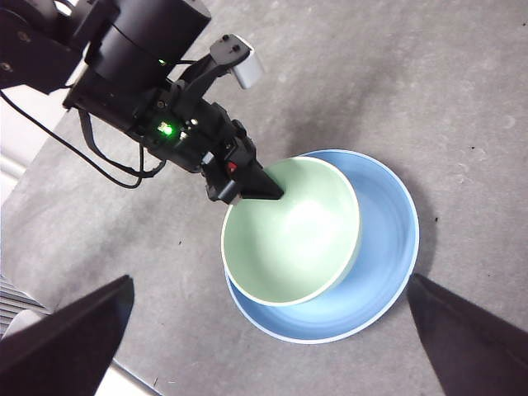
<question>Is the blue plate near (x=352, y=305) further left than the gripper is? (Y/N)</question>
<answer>N</answer>
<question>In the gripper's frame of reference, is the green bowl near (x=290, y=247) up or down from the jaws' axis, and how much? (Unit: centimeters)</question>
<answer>down: 11.4 centimeters</answer>
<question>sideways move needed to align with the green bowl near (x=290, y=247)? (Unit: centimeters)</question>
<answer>right: 2.0 centimeters</answer>
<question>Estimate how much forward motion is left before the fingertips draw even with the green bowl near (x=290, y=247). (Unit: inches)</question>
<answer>about 9.1 inches</answer>
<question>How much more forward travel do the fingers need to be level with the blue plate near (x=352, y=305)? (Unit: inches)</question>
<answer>about 6.7 inches</answer>
